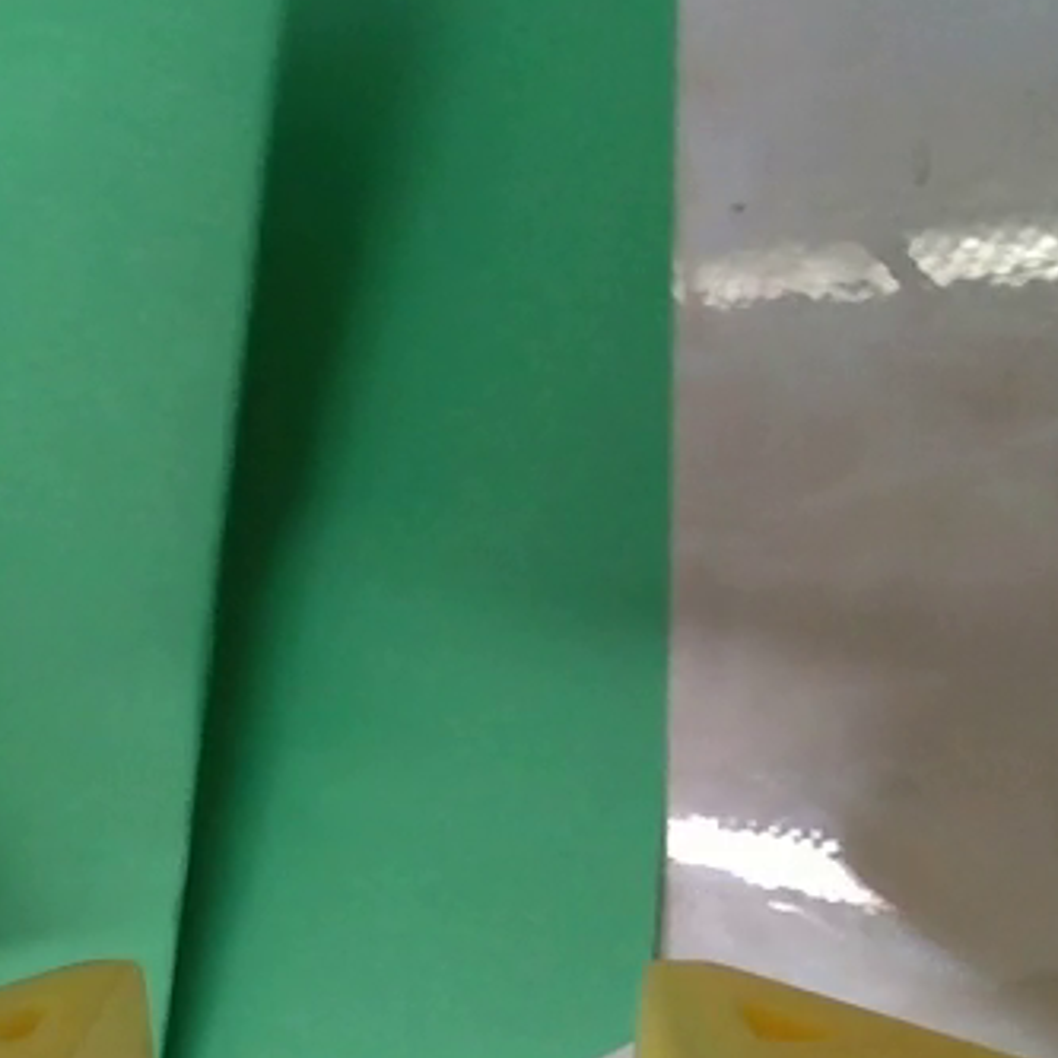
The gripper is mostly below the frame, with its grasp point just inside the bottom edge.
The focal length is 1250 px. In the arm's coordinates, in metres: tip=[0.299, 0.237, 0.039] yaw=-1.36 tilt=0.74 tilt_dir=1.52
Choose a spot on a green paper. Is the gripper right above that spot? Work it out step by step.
Green paper: at (427, 849)
Going straight down, the gripper lands at: (611, 862)
Error right in the picture ≈ -0.020 m
Error up in the picture ≈ -0.005 m
Picture right, in the arm's axes = (cos(yaw), sin(yaw)) = (cos(-1.36), sin(-1.36)) = (0.209, -0.978)
Picture up, in the arm's axes = (-sin(yaw), cos(yaw)) = (0.978, 0.209)
Move = error right × picture right + error up × picture up = -0.020 × (0.209, -0.978) + (-0.005) × (0.978, 0.209) = (-0.009, 0.019) m
Goal = tip + move = (0.299, 0.237) + (-0.009, 0.019) = (0.290, 0.256) m
Distance to move = √((-0.009)² + 0.019²) = 0.021 m
Lined up (within 0.02 m)? 0.021 ≥ 0.02, so no
